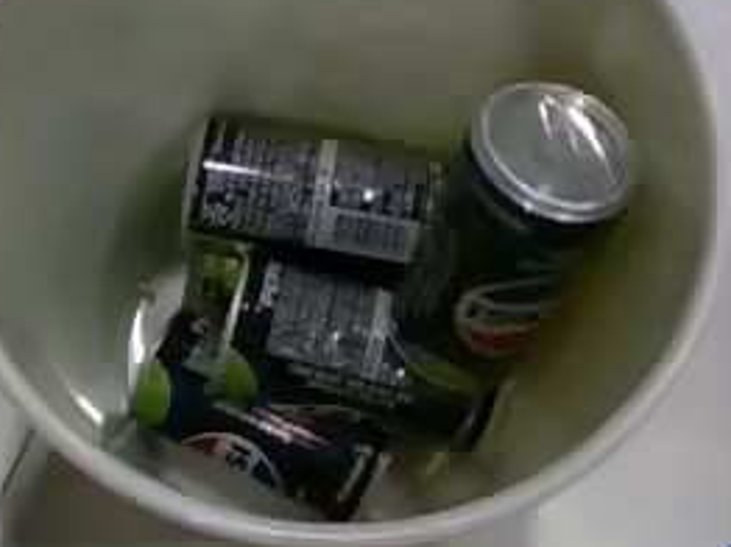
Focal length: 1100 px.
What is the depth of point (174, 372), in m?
0.391
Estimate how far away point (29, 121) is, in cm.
34.4
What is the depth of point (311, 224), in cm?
38.6
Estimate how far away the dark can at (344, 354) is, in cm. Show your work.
Actual span ≈ 4.5 cm
Opposite edges: (333, 406), (360, 281)
Span in pixels = √((360 − 333)² + (406 − 281)²) = 128 px
Distance = focal length × actual span ÷ span in pixels = 1100 × 4.5 ÷ 128 = 38.7 cm
